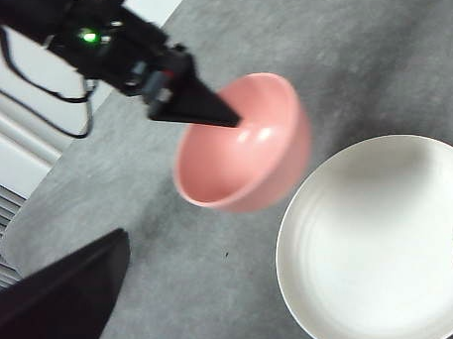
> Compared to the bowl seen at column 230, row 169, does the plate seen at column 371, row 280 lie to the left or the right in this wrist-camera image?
Right.
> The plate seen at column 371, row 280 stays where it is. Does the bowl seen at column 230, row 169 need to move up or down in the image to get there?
Down.
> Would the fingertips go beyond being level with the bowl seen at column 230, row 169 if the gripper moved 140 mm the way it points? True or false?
False.
